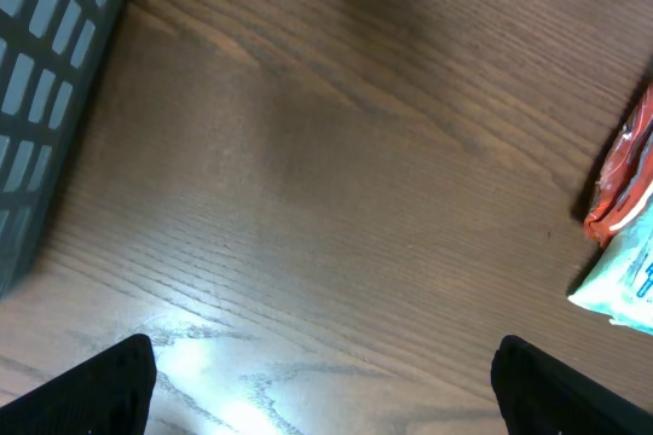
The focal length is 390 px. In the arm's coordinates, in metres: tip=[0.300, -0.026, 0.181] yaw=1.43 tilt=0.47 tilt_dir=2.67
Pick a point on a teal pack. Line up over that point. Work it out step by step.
Teal pack: pixel (646, 279)
Where the gripper would land: (277, 261)
Offset right in the image ≈ 0.269 m
Offset up in the image ≈ -0.012 m
Image right, in the arm's axes = (cos(yaw), sin(yaw)) = (cos(1.43), sin(1.43)) = (0.140, 0.990)
Image up, in the arm's axes = (-sin(yaw), cos(yaw)) = (-0.990, 0.140)
Move = offset right × image right + offset up × image up = 0.269 × (0.140, 0.990) + (-0.012) × (-0.990, 0.140) = (0.050, 0.265) m
Goal = tip + move = (0.300, -0.026) + (0.050, 0.265) = (0.350, 0.239) m
Distance to move = √(0.050² + 0.265²) = 0.270 m
Lined up before the move (within 0.02 m)? 0.270 ≥ 0.02, so no
